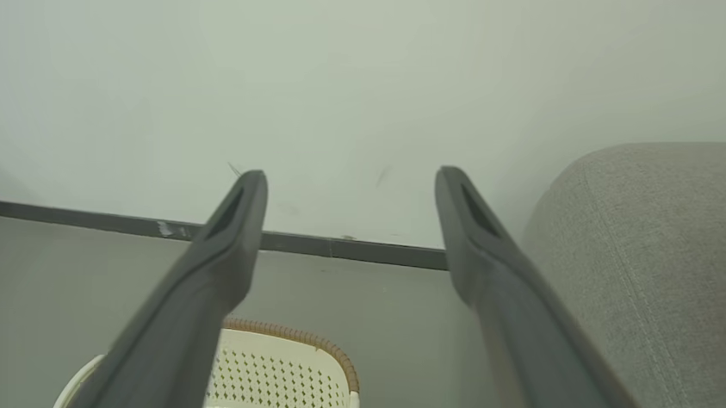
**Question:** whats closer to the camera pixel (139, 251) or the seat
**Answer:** seat

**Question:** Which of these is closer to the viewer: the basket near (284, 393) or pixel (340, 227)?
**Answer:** basket near (284, 393)

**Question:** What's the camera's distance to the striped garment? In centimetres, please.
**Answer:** no striped garment visible

